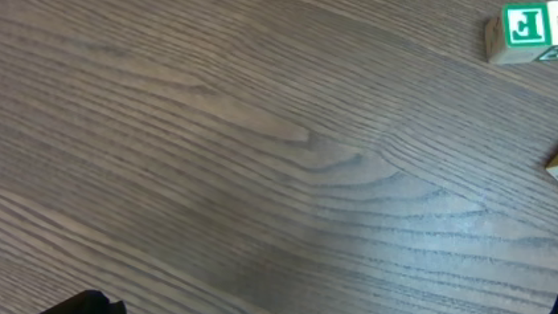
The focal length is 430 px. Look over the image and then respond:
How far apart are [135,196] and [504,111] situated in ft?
0.872

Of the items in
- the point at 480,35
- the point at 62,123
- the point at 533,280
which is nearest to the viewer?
the point at 533,280

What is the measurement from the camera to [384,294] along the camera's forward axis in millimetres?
280

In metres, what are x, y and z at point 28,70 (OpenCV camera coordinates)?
(-0.183, -0.063, 0.332)

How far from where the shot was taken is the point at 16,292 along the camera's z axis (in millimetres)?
306

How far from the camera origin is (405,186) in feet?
0.950

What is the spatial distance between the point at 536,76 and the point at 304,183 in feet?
0.599

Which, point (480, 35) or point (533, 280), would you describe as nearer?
point (533, 280)

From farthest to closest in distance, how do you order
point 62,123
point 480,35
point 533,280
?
point 62,123 → point 480,35 → point 533,280

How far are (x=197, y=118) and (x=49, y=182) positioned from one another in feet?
0.371

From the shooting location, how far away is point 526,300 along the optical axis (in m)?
0.269

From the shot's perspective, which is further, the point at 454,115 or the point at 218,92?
the point at 218,92

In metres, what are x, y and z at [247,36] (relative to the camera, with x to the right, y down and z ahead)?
(-0.022, -0.088, 0.319)

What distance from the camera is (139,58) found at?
325 millimetres

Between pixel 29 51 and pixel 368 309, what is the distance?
0.307 meters

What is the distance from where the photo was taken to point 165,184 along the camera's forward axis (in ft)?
1.009

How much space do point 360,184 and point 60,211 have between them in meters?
0.210

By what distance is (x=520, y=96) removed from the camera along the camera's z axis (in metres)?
0.291

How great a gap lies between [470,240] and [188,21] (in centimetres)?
25.4

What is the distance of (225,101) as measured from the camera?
313 mm

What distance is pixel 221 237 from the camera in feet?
0.975

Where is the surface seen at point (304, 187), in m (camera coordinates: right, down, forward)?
(0.018, 0.021, 0.297)
